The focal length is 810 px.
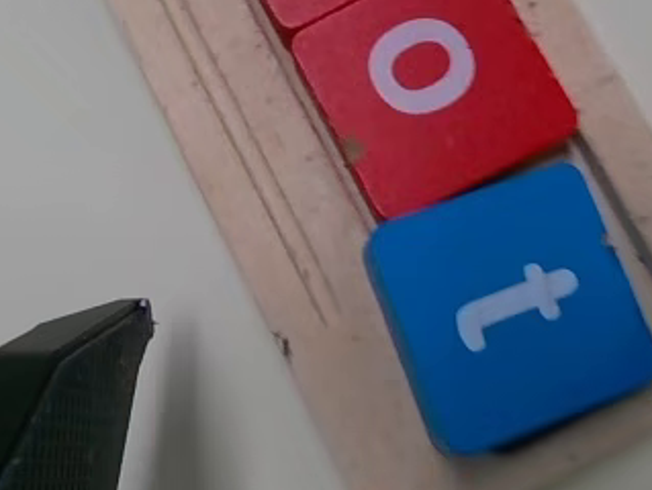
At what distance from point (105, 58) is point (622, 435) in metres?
0.092

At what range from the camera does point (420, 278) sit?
3.99 inches

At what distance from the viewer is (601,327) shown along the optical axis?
99 millimetres

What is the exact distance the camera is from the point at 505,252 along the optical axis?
0.333 feet

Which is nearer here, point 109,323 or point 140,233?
point 109,323

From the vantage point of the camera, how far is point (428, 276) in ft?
0.333

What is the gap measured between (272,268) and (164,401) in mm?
24

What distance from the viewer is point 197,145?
118mm

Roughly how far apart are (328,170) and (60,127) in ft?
0.133

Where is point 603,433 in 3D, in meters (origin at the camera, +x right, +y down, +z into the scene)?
(0.037, 0.025, 0.106)

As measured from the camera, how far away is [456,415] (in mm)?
98

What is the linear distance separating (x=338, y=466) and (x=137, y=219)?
0.045 metres

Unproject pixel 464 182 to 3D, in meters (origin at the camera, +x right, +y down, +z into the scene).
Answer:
(0.018, -0.008, 0.106)

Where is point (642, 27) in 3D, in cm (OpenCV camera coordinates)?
(4.7, -3.2, 11.8)

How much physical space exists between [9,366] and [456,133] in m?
0.062

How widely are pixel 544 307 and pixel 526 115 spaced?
0.026 meters

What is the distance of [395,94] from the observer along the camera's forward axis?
10.8 centimetres

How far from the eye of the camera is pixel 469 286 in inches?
3.97

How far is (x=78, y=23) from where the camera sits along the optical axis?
123 mm
